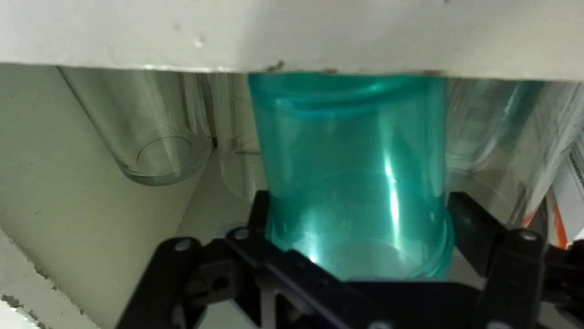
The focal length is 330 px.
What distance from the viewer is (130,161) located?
9.33 inches

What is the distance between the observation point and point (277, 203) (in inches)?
5.77

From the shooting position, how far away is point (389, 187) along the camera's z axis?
13.2 centimetres

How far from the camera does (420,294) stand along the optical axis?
9.0cm

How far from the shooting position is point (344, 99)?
115 mm

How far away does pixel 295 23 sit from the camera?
7.9 centimetres

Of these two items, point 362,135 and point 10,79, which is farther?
point 10,79

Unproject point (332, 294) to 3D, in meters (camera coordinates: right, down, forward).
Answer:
(0.009, 0.031, 0.080)

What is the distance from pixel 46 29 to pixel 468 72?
0.350 ft

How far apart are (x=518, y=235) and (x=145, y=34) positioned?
132mm

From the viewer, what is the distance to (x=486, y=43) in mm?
77

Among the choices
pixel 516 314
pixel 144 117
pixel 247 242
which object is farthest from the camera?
pixel 144 117

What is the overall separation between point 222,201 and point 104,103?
8.71 inches

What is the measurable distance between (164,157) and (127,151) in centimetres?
2.4

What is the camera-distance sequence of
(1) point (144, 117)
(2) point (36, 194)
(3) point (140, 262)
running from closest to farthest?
(2) point (36, 194)
(1) point (144, 117)
(3) point (140, 262)

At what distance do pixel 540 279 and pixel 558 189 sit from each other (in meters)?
0.168

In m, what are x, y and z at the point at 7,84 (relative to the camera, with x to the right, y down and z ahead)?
(-0.147, -0.042, 0.172)

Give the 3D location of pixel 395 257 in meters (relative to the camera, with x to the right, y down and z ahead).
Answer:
(0.043, 0.039, 0.142)

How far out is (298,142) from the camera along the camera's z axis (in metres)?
0.126

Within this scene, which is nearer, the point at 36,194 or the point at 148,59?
the point at 148,59

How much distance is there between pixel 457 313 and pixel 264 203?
8.1cm

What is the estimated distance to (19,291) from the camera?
165 mm

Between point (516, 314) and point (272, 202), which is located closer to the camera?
point (516, 314)
